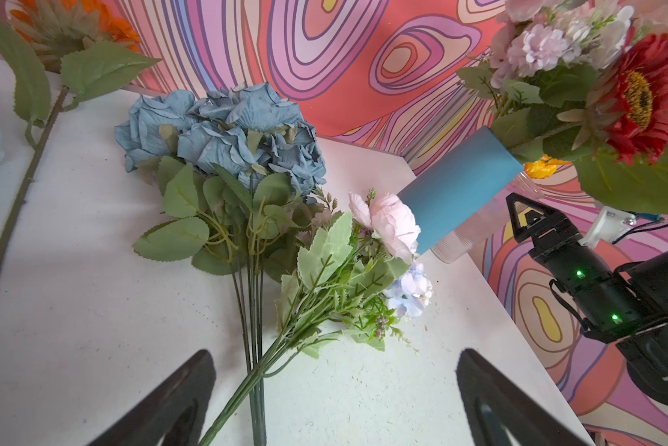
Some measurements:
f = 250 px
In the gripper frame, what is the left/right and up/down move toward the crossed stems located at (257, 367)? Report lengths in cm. 6 cm to the left, 9 cm down.
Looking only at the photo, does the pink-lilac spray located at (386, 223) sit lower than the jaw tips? No.
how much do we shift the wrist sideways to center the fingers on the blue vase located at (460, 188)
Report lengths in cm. 16 cm to the right.
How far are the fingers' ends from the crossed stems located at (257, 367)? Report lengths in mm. 121 mm.
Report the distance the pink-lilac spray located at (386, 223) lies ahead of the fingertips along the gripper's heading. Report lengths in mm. 116 mm.
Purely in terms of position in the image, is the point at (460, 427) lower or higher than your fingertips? Lower.
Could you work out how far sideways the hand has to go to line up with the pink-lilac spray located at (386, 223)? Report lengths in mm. 42 mm to the right.
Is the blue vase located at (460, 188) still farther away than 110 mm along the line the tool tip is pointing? Yes.
